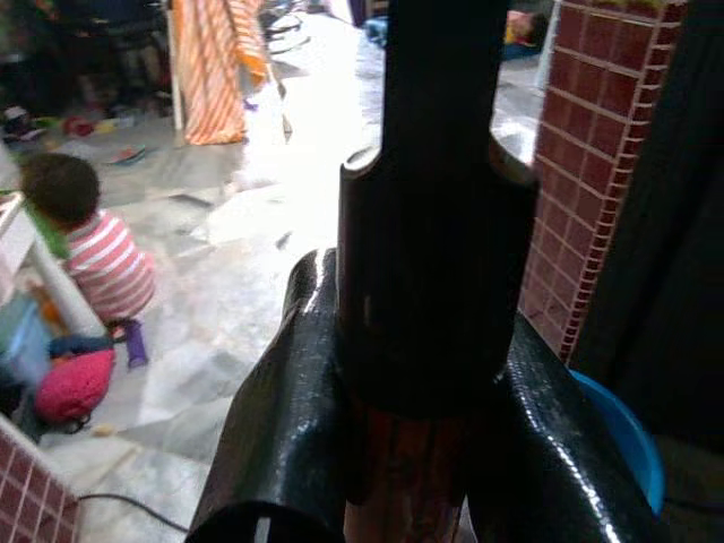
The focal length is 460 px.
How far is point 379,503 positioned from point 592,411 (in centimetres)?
3.6

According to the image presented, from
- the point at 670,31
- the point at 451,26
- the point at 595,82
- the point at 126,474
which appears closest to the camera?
the point at 451,26

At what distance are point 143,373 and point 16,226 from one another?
15.82 inches

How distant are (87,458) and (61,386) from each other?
166mm

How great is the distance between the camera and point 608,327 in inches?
29.01

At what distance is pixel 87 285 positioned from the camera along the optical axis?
1098mm

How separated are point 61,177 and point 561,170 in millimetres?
1024

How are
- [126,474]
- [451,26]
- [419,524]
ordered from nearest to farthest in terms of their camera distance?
1. [451,26]
2. [419,524]
3. [126,474]

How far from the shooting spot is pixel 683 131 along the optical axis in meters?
0.52

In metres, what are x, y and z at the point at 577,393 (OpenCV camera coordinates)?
(0.028, 0.016, 0.061)

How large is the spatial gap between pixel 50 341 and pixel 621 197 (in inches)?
47.32

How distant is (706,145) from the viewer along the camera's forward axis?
0.53m

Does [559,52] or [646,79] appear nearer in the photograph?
[646,79]

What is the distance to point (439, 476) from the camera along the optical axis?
0.07 metres

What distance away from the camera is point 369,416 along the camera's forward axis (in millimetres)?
63

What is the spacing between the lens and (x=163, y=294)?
4.154ft

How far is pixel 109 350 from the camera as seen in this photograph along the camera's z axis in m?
1.09

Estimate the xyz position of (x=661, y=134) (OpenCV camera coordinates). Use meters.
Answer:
(0.339, -0.156, 0.521)

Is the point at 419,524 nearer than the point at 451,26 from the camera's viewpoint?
No

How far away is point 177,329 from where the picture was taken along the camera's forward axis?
1.16 meters

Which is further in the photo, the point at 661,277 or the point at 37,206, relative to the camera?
the point at 37,206

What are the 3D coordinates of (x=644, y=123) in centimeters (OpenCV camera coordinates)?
(31.5, -16.5, 51.3)

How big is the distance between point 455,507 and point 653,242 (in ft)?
2.24
